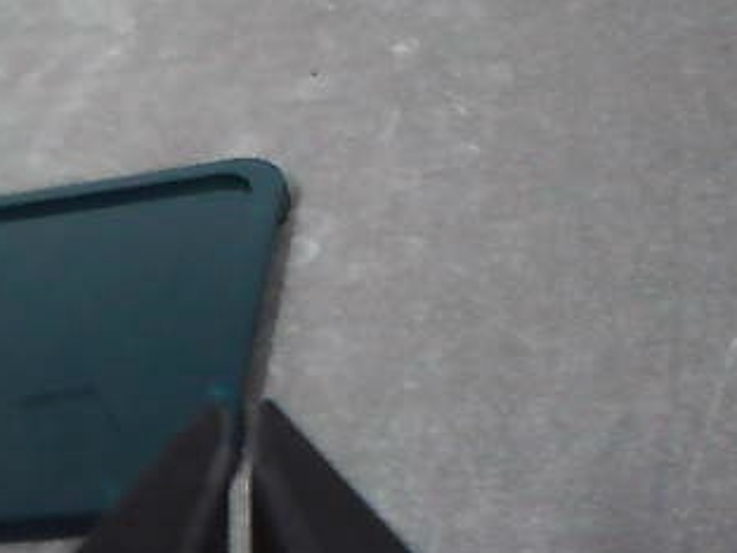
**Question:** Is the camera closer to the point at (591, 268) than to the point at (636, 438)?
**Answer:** no

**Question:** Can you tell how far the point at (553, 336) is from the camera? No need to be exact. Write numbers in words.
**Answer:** thirty centimetres

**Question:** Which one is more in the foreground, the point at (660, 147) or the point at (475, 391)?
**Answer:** the point at (475, 391)

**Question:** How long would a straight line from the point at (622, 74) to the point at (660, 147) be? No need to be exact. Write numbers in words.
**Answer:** five centimetres

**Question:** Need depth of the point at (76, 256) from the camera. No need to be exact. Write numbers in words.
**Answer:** thirty-eight centimetres

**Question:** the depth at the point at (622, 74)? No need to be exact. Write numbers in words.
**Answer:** forty centimetres

